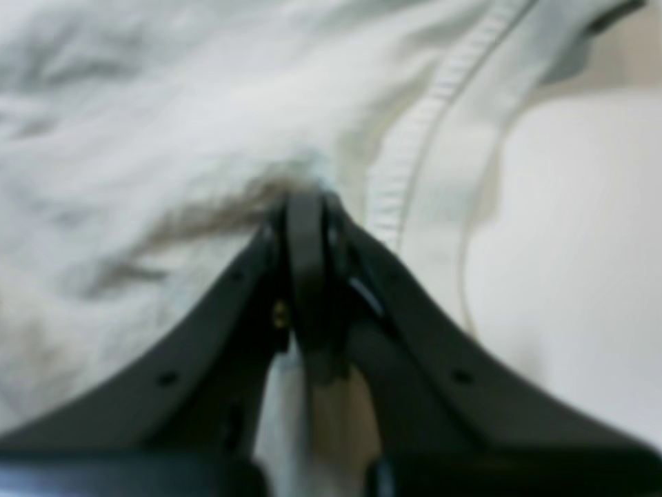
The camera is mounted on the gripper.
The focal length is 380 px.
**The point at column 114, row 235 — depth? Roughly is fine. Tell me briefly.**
About 11 centimeters.

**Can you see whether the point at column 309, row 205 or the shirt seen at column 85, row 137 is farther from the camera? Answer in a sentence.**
I think the shirt seen at column 85, row 137.

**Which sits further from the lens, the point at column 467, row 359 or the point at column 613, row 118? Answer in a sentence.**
That's the point at column 613, row 118.

